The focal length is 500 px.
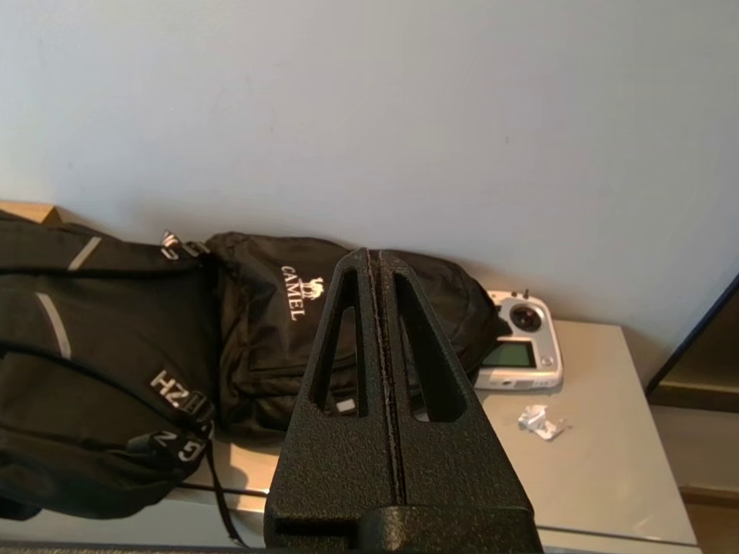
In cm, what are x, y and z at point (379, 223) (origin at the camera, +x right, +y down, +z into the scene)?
(1.4, -7.8, 74.5)

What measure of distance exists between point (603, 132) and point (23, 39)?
0.707 m

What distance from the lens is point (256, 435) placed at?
0.630m

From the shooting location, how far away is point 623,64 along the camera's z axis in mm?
564

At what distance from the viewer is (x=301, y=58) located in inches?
22.72

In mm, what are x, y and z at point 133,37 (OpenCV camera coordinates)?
(-275, -280, 567)

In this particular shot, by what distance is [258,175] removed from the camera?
697mm

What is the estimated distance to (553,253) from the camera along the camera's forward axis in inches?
30.11

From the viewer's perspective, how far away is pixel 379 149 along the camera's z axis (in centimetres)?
65.6

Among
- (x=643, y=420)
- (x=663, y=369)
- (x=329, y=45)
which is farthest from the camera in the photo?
(x=663, y=369)

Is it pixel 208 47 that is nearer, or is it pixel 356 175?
pixel 208 47

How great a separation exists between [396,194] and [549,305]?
1.097 ft

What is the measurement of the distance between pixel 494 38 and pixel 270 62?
251mm

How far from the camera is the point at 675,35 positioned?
54.1cm

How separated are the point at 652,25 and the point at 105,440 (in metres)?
0.694

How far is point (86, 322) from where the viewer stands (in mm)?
506

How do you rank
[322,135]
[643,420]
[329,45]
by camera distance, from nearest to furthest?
1. [329,45]
2. [322,135]
3. [643,420]

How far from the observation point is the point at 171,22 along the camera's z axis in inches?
21.80

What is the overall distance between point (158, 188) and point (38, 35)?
0.768ft

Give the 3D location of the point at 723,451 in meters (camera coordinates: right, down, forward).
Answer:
(0.778, 0.385, 1.151)

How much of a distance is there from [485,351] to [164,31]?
0.560 metres

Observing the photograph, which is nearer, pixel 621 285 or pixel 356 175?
pixel 356 175
